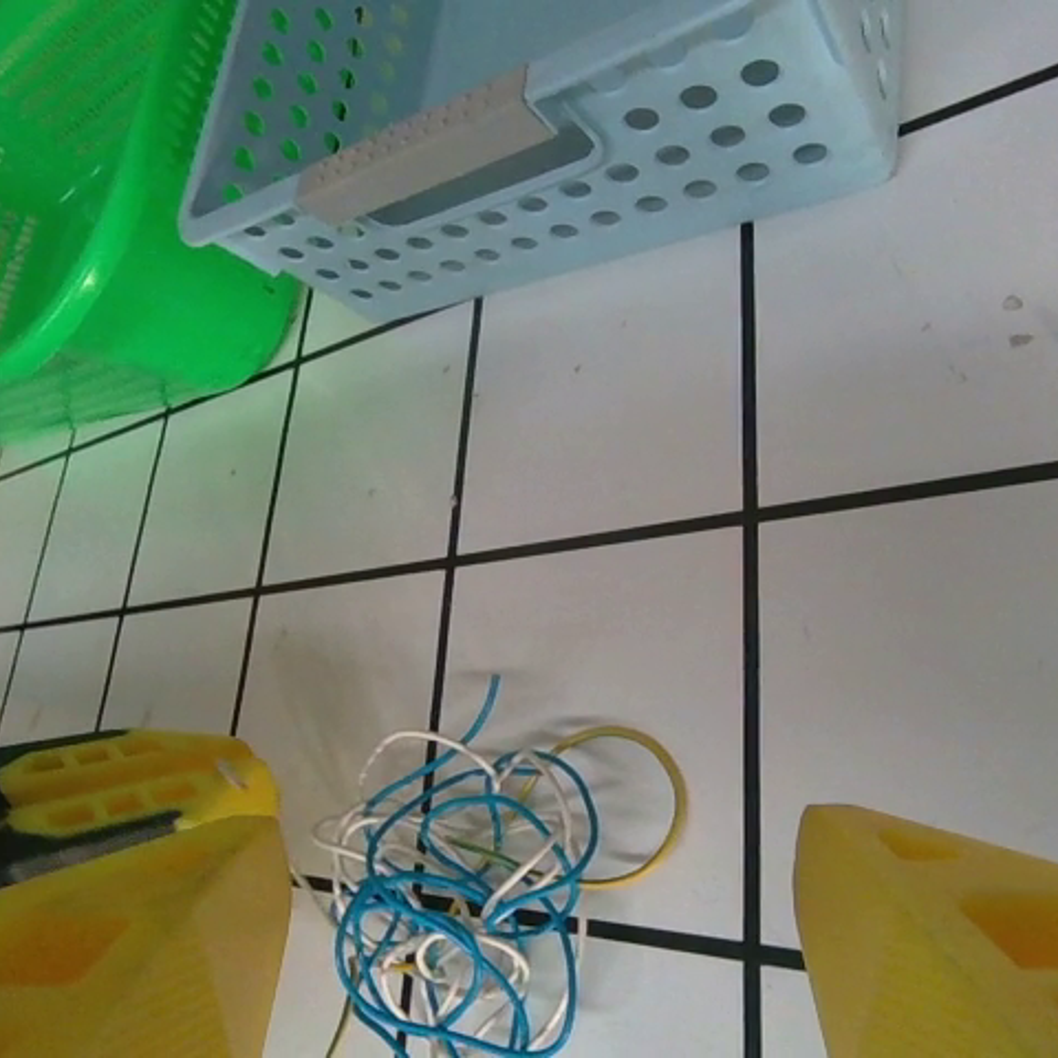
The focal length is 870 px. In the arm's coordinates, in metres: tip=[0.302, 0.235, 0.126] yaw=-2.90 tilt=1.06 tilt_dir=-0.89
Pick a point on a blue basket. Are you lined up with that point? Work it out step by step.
Blue basket: pixel (541, 177)
Spot straight below the gripper: (878, 897)
Error right in the picture ~ -0.036 m
Error up in the picture ~ 0.176 m
Picture right, in the arm's axes = (cos(yaw), sin(yaw)) = (cos(-2.90), sin(-2.90)) = (-0.971, -0.239)
Picture up, in the arm's axes = (-sin(yaw), cos(yaw)) = (0.239, -0.971)
Move = error right * picture right + error up * picture up = -0.036 * (-0.971, -0.239) + 0.176 * (0.239, -0.971) = (0.077, -0.162) m
Goal = tip + move = (0.302, 0.235) + (0.077, -0.162) = (0.379, 0.073) m
Distance to move = sqrt(0.077**2 + (-0.162)**2) = 0.179 m
Lined up (within 0.02 m)? 0.179 >= 0.02, so no
